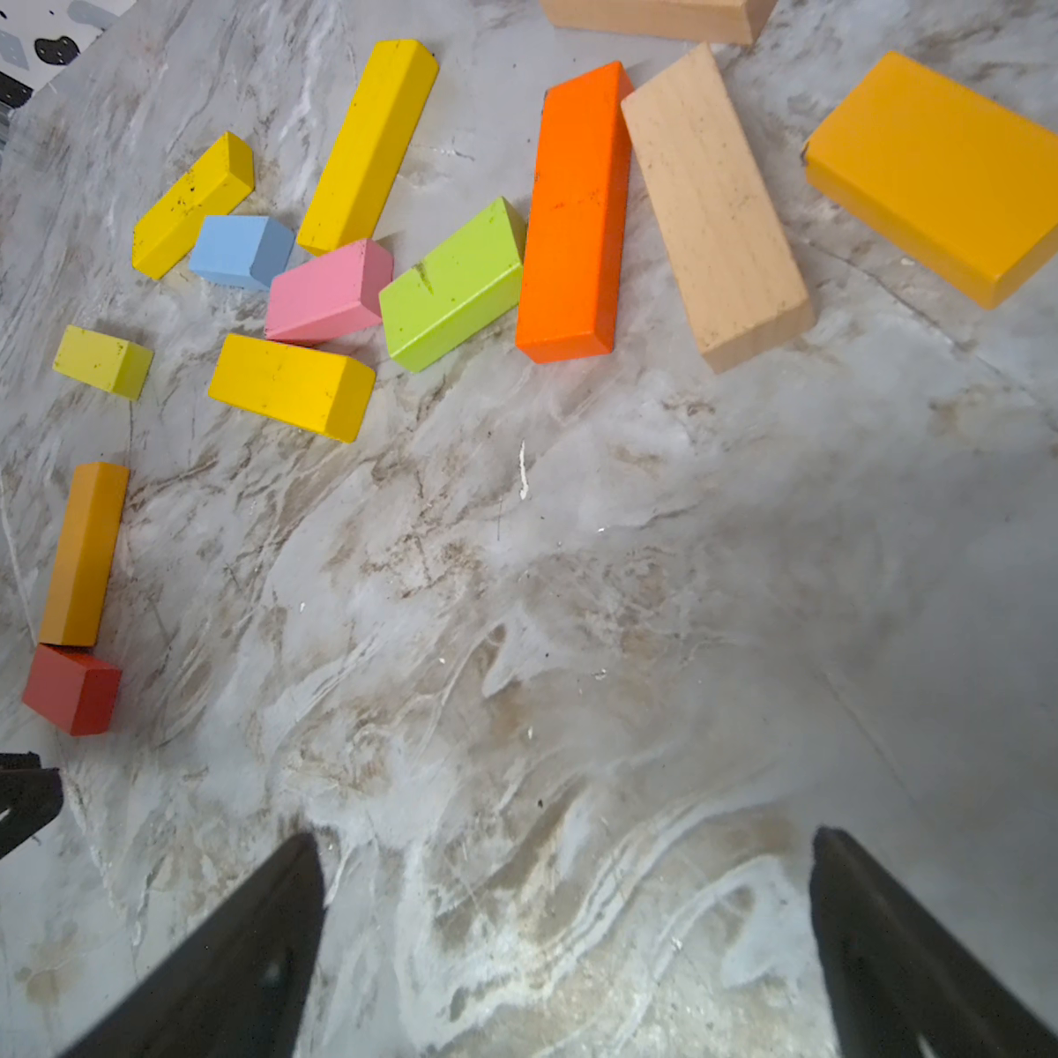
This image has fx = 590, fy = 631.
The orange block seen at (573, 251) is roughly 32 millimetres across.
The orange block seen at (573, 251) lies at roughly 184 millimetres from the camera.
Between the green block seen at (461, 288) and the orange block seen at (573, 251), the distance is 44 millimetres.
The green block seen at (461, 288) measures 33 millimetres across.
